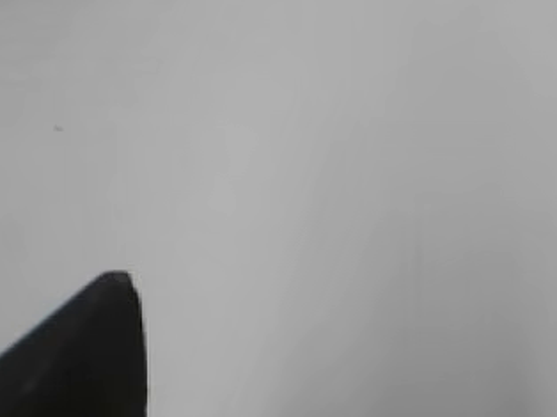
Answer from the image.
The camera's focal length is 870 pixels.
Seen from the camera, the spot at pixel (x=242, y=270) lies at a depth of 36.8 cm.
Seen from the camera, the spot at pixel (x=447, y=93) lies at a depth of 40.9 cm.
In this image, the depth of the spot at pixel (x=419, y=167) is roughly 38.9 cm.
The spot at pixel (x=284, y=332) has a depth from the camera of 35.4 cm.
